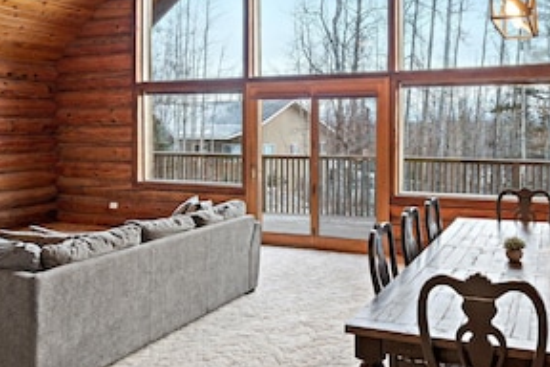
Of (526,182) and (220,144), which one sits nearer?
(526,182)

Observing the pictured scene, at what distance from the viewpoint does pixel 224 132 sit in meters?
7.45

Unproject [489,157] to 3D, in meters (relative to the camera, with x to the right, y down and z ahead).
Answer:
(2.37, -0.29, 5.76)

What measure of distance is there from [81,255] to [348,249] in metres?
3.67

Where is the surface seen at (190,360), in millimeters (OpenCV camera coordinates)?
(-511, 1086, 3667)

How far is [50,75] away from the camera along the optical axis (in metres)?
8.49

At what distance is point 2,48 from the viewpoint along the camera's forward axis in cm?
771

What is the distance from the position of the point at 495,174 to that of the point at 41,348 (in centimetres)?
458

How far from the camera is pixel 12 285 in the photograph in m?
3.13

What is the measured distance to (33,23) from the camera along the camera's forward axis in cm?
748

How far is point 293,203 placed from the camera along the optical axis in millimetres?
7190

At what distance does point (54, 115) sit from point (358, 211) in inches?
199

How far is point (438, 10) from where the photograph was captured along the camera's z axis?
19.2 ft

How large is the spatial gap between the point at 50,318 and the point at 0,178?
5.70 metres

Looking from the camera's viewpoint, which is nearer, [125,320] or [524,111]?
[125,320]

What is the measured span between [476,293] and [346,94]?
481cm

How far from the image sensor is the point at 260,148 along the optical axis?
280 inches

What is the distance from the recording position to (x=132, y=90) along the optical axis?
311 inches

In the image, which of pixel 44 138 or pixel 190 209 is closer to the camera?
pixel 190 209

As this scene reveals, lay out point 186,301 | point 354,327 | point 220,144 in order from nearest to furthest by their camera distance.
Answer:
point 354,327, point 186,301, point 220,144

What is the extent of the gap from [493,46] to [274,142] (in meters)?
2.99

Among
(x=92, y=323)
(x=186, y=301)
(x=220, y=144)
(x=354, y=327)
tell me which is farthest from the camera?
(x=220, y=144)

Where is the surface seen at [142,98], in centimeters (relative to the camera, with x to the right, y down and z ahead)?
(-187, -126, 791)
